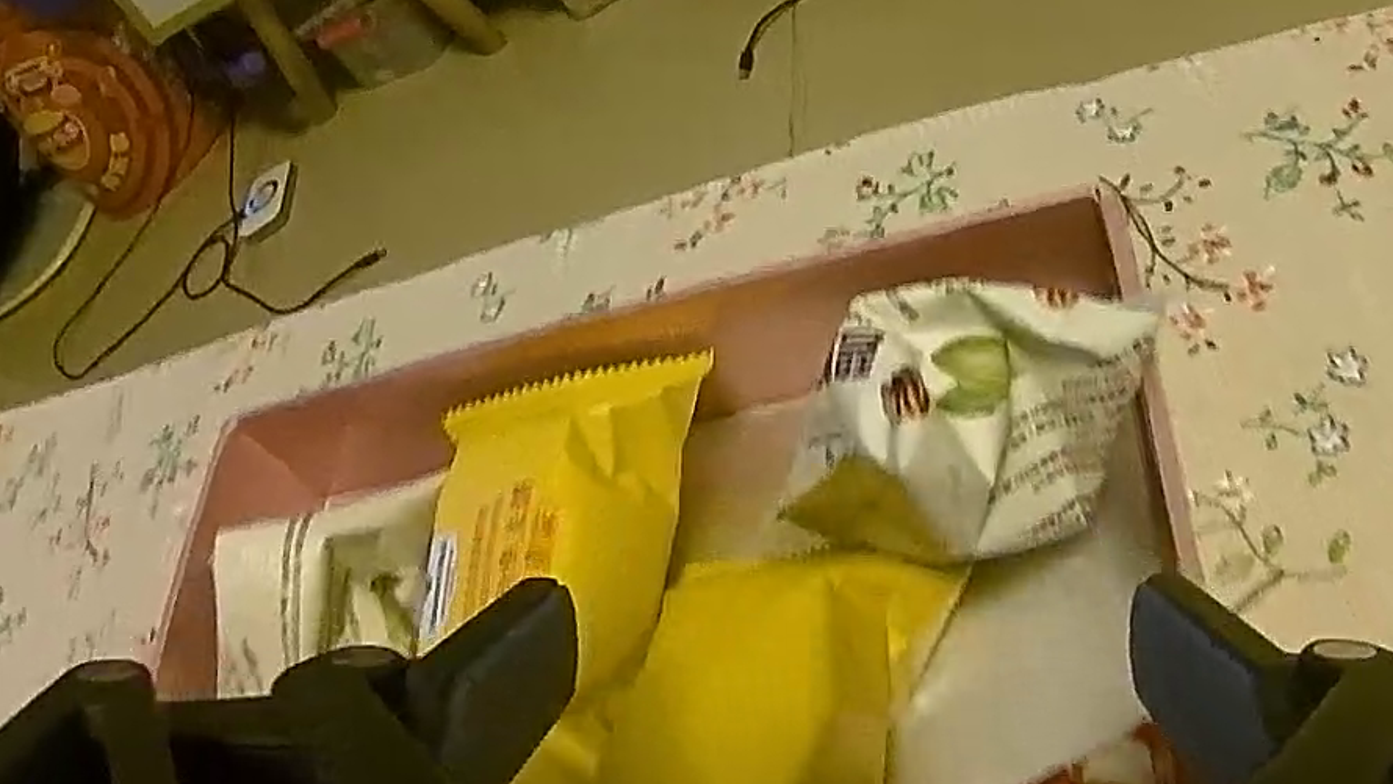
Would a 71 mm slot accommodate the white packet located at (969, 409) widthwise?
Yes.
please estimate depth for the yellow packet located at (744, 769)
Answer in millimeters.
Approx. 176 mm.
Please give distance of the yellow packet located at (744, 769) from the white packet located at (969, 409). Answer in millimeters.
Approx. 72 mm.
